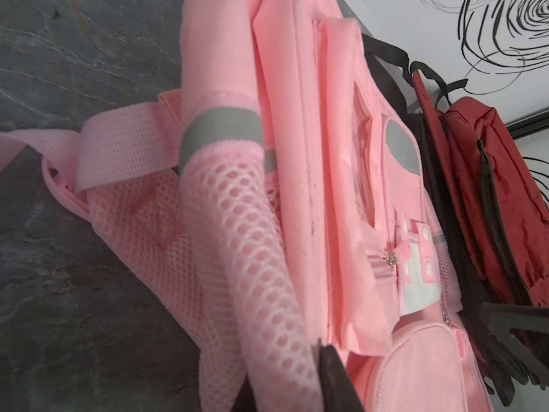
The lateral offset of the pink backpack at (276, 94) from the gripper fingertips is 7 mm left.
Measured from the fingertips, the pink strap at (124, 147) is 100 mm away.
Moving straight along its axis, the tool tip reaches the level of the pink backpack at (276, 94) after 50 mm.
